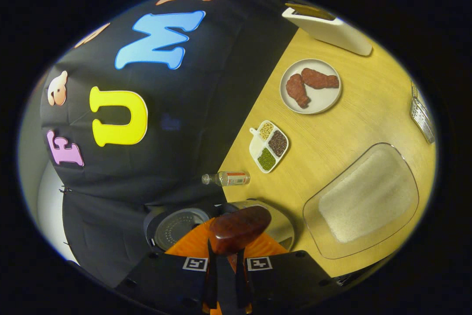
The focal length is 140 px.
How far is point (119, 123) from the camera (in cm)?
47.2
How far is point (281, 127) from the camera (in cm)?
42.6
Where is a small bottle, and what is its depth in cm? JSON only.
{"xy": [227, 178], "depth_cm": 52.9}
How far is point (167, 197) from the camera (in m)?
0.844
